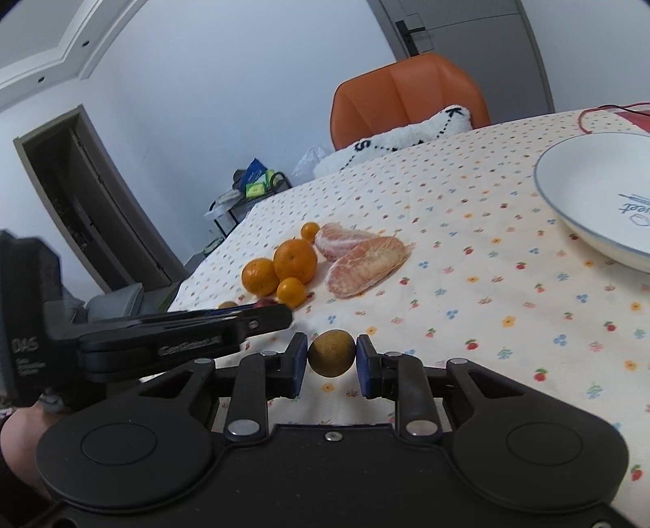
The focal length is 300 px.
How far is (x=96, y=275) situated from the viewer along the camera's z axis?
191.3 cm

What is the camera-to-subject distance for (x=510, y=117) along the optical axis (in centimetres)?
144.6

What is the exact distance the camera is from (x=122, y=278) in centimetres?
299.9

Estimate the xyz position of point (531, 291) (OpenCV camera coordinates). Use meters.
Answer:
(0.125, 0.015, 0.162)

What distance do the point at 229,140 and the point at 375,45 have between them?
1206 millimetres

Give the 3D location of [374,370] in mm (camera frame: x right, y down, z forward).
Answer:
(13, 34, 97)

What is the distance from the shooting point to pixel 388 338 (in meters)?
0.189

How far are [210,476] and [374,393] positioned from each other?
6.6cm

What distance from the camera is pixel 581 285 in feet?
0.472

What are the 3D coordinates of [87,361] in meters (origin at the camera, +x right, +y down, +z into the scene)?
(-0.105, 0.040, 0.093)

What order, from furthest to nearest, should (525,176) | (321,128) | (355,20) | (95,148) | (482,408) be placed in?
(95,148)
(321,128)
(355,20)
(525,176)
(482,408)

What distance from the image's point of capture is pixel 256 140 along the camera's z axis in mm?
1943

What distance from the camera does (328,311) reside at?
0.237m

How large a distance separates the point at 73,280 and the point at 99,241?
1368 mm

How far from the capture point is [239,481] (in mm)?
41

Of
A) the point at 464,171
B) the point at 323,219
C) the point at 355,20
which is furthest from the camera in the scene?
the point at 355,20

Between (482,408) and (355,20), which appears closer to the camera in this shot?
(482,408)

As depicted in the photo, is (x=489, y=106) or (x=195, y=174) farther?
(x=195, y=174)

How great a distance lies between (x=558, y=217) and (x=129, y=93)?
112.77 inches

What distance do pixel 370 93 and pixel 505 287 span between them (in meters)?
0.852

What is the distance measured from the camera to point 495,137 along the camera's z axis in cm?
38.2

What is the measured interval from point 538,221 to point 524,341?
121 mm

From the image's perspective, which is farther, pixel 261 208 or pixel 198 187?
pixel 198 187
